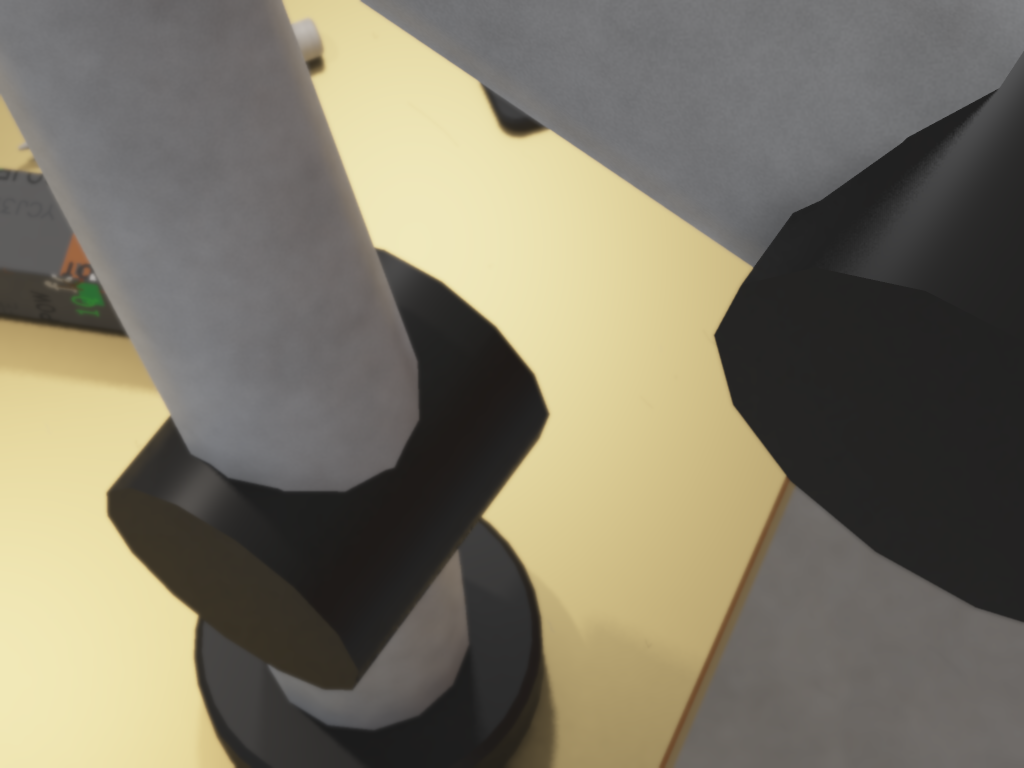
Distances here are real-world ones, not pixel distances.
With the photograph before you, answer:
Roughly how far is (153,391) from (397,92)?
187mm

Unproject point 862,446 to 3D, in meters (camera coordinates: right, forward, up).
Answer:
(0.068, 0.479, -0.012)

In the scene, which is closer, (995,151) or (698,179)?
(995,151)

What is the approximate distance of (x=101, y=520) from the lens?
3.390 feet

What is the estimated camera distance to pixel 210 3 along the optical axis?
622mm

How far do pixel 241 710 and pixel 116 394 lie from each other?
178mm

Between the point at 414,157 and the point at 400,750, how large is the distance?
0.990 ft

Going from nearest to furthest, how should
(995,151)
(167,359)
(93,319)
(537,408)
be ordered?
(995,151)
(167,359)
(537,408)
(93,319)

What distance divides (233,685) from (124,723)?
0.06 m

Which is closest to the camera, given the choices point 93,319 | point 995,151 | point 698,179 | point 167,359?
point 995,151

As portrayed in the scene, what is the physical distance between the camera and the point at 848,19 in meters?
0.45

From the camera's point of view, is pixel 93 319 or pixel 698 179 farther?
pixel 93 319

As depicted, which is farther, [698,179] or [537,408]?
[537,408]

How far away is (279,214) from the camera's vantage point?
2.249 ft

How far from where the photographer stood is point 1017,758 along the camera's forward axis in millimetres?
1775

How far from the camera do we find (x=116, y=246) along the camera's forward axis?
0.68 metres

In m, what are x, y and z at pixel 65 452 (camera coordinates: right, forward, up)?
(-0.191, 1.050, -0.029)

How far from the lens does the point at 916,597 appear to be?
184.0 centimetres

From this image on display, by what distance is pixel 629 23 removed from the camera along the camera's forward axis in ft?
1.51

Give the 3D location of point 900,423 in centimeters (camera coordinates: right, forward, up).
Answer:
(7.3, 46.3, -0.7)

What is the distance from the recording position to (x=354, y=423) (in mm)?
766

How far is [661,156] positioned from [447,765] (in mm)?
503
